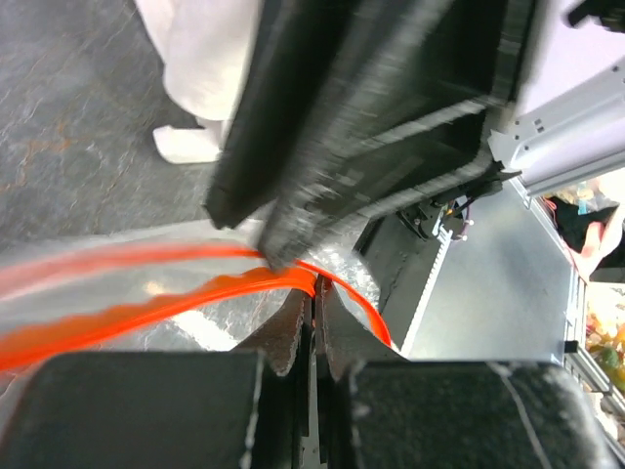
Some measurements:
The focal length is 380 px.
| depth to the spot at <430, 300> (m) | 0.570 |
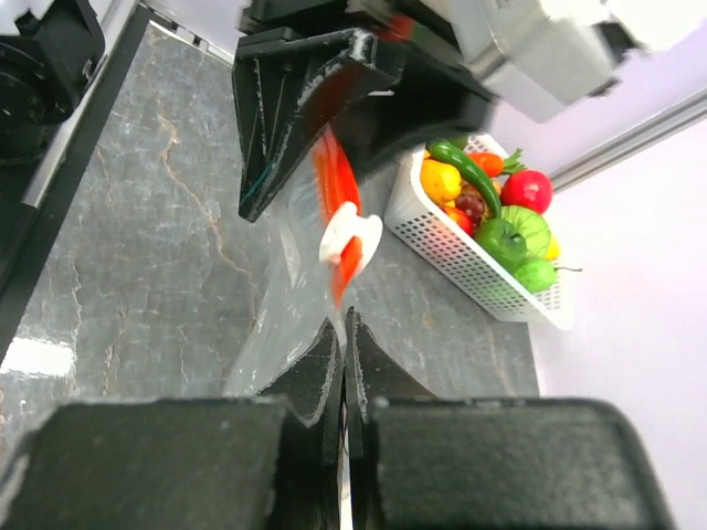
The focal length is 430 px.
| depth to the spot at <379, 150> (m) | 0.208 |
